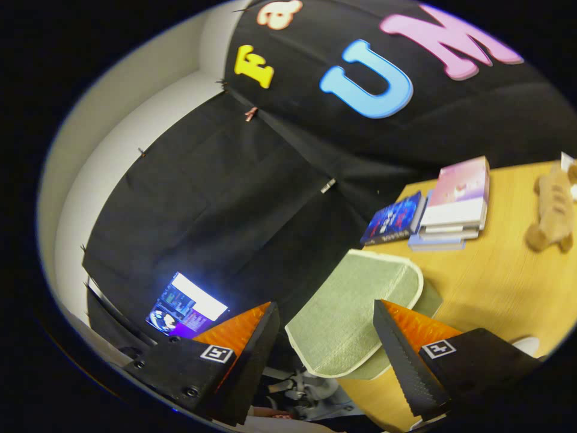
distance from camera to point (287, 231)? Report lengths in cm. Digits only.
111.2
How far is point (297, 179) from me, looking through this camera? Report lengths in cm. Digits only.
114.2
Is point (241, 294) or point (443, 275) the nearer one?
point (443, 275)
How far away from the viewer does point (219, 204) sit? Report lengths in cm. Digits only.
111.3
What's the straight distance from point (443, 275) over to point (162, 269)? Report lengths in cm. Digits only.
140.0
Check: point (162, 269) nearer than 40 cm to camera? True or false?
False.
